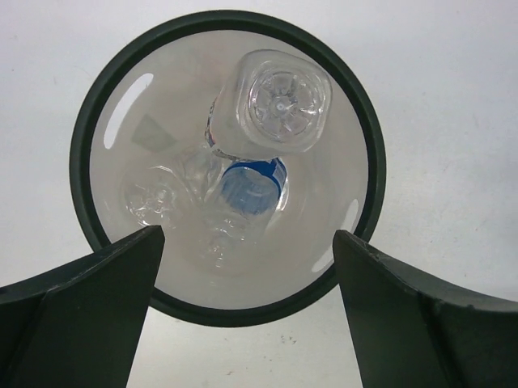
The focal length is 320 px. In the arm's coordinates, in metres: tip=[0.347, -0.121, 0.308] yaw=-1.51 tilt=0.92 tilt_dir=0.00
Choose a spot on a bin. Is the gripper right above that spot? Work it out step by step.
Bin: pixel (82, 154)
Where the gripper would land: (239, 217)
Error right in the picture ~ -0.101 m
Error up in the picture ~ 0.044 m
Picture right, in the arm's axes = (cos(yaw), sin(yaw)) = (cos(-1.51), sin(-1.51)) = (0.061, -0.998)
Picture up, in the arm's axes = (-sin(yaw), cos(yaw)) = (0.998, 0.061)
Move = error right * picture right + error up * picture up = -0.101 * (0.061, -0.998) + 0.044 * (0.998, 0.061) = (0.038, 0.103) m
New position = tip + move = (0.347, -0.121) + (0.038, 0.103) = (0.385, -0.018) m
Length of the move = sqrt(0.038**2 + 0.103**2) = 0.110 m
Lined up (within 0.02 m)? 0.110 >= 0.02, so no
